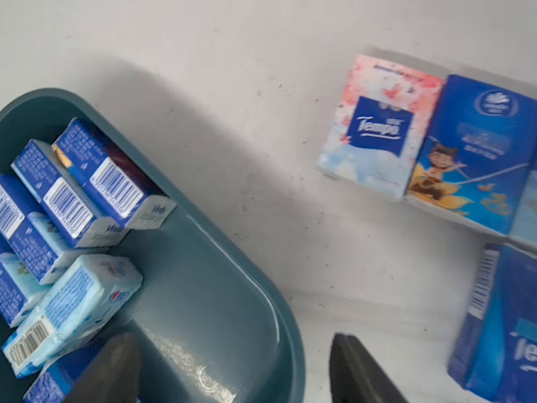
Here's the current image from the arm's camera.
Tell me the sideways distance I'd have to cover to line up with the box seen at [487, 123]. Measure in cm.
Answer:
right 14.0 centimeters
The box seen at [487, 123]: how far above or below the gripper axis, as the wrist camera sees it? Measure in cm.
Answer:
up 0.9 centimeters
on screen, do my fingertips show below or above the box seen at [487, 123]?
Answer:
below
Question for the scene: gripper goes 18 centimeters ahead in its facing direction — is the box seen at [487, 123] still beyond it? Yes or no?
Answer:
no
